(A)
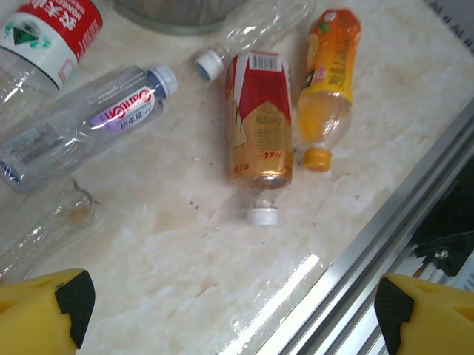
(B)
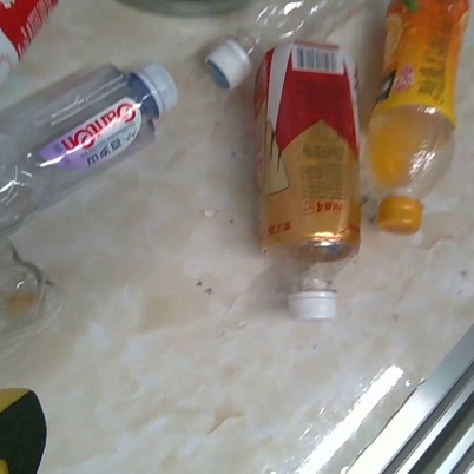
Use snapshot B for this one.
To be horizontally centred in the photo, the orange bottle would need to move left.
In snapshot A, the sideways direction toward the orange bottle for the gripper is right.
